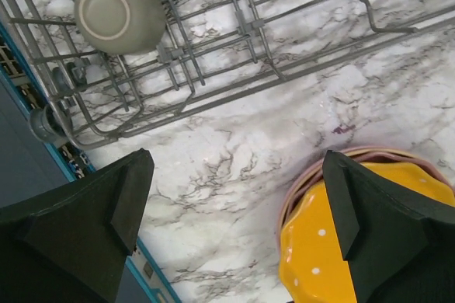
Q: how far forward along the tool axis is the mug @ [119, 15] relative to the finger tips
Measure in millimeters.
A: Depth-wise, along the approach, the mug @ [119, 15] lies in front of the fingers by 132 millimetres.
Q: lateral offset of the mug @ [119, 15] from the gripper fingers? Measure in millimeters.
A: Laterally, the mug @ [119, 15] lies away from the gripper tips by 95 millimetres left.
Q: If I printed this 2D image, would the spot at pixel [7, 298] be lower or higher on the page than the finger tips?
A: In the 2D image, the spot at pixel [7, 298] appears lower than the finger tips.
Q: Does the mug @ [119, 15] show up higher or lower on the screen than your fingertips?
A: The mug @ [119, 15] is higher in the camera image.
